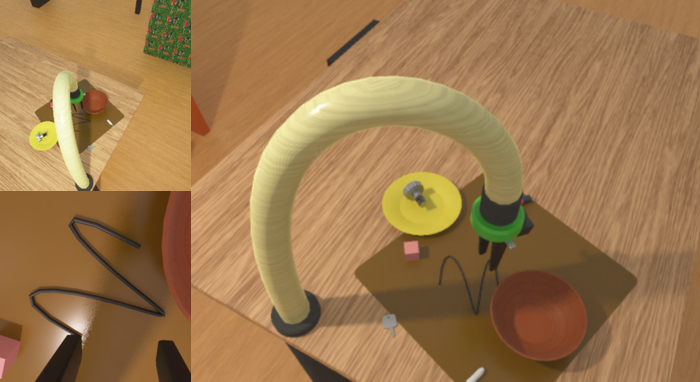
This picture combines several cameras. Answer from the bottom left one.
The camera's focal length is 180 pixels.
Operator: How do I reposition the tool tip sideways and up or down so it's aimed at the block, in cm?
Robot: left by 12.4 centimetres, then down by 7.9 centimetres
Operator: What's the approach distance from the fingertips to the block, in cm?
Robot: roughly 8.6 centimetres
